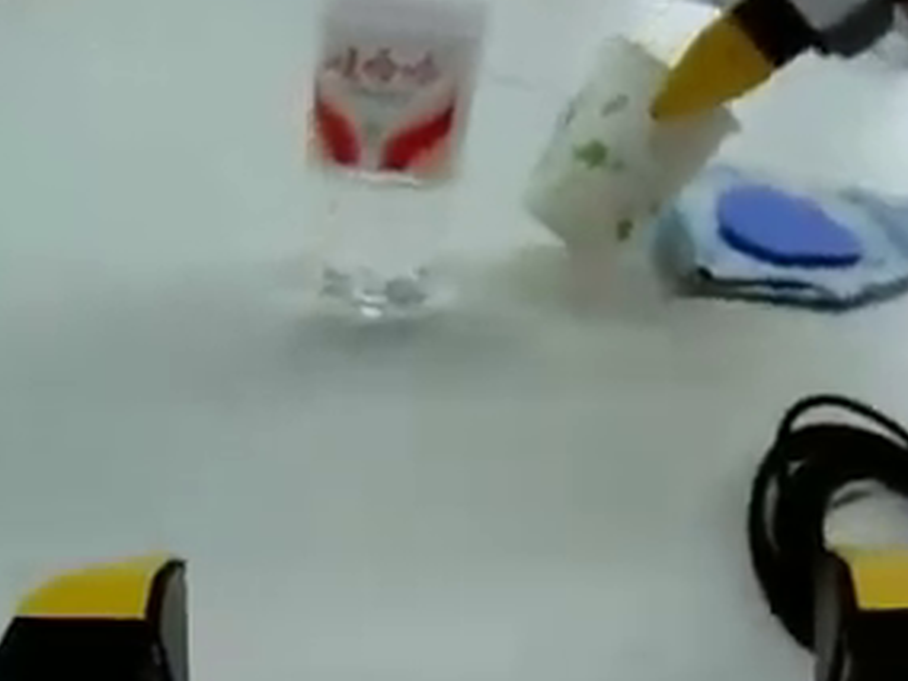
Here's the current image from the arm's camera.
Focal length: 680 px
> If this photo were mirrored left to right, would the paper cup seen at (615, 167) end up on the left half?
yes
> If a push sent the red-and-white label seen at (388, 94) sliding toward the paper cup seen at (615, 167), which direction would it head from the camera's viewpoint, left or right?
right
